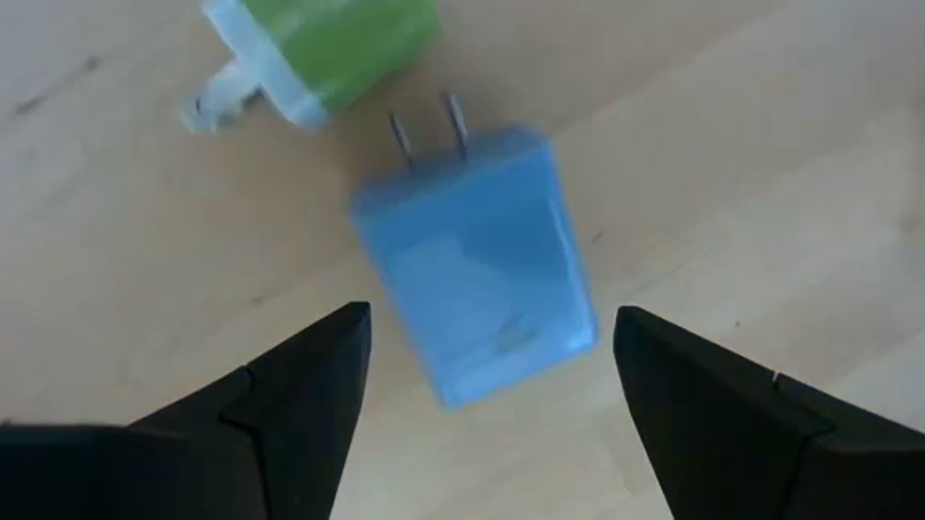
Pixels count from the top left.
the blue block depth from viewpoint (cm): 11
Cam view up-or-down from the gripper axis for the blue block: up
